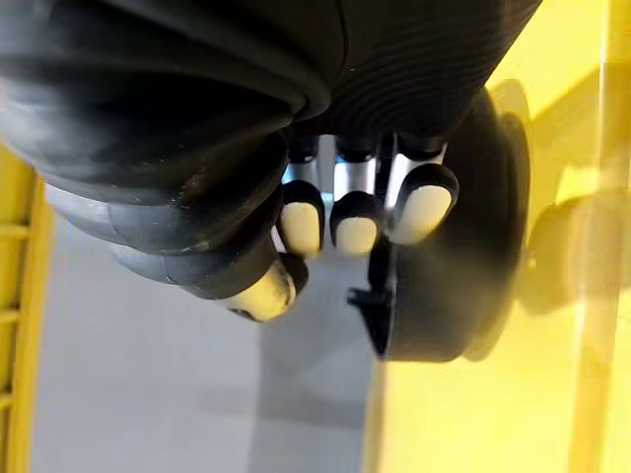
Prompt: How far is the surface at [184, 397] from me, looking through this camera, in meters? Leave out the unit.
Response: 0.754

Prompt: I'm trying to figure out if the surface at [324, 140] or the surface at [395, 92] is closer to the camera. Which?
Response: surface at [395, 92]

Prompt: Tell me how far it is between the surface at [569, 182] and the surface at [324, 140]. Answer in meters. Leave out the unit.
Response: 0.103

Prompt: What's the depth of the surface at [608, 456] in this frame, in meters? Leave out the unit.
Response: 0.104

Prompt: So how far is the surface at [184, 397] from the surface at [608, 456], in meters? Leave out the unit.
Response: 0.828

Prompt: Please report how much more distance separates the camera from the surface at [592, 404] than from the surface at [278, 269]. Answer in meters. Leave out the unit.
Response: 0.021

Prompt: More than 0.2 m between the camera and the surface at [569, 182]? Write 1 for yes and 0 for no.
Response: 0

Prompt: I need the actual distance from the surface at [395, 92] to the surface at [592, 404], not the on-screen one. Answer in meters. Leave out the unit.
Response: 0.134

